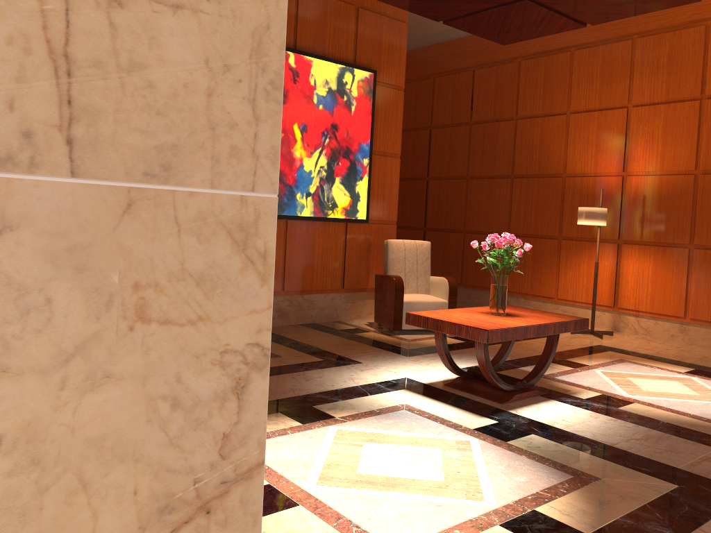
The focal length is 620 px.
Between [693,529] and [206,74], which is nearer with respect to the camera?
[206,74]

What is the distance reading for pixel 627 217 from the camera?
7217 mm

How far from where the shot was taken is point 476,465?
3.00 m

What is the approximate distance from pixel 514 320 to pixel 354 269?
3.05 metres

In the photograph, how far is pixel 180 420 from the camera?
764 mm

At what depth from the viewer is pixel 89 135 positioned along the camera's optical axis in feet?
2.22

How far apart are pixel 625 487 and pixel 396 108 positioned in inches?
208

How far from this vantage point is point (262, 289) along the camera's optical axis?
32.5 inches

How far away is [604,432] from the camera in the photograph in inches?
142

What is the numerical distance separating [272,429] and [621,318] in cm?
535

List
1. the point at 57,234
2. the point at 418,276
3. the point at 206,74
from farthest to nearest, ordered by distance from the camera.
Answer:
the point at 418,276 > the point at 206,74 > the point at 57,234

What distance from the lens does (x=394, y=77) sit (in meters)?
7.25

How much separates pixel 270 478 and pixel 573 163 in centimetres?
627

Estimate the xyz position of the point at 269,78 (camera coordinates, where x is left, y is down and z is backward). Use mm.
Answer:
(113, -216, -813)

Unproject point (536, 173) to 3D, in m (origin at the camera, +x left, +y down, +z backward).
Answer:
(-2.41, -0.91, -8.18)

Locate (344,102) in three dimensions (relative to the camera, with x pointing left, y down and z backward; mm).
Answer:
(118, -1527, -6730)

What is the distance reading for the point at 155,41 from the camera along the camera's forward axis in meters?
0.72

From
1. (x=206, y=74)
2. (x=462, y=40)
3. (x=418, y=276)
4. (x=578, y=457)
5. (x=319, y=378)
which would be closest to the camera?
(x=206, y=74)

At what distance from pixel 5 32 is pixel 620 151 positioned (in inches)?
299

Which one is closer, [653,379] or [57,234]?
[57,234]

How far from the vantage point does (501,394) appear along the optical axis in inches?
165

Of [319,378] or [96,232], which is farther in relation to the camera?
[319,378]

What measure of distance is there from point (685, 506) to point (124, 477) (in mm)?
2730
